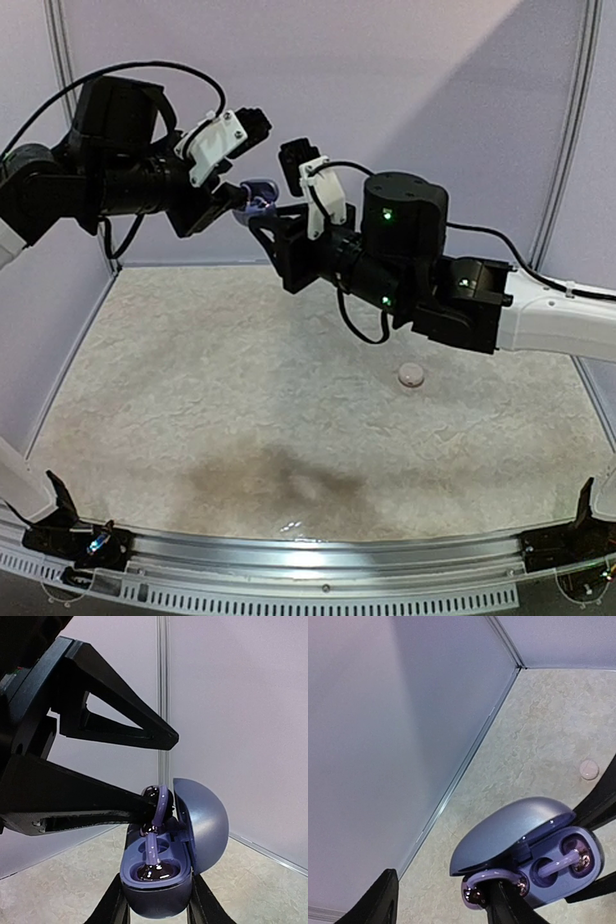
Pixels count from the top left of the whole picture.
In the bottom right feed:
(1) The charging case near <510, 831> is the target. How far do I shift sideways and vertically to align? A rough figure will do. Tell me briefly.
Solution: Slide 3 cm right and 3 cm up.
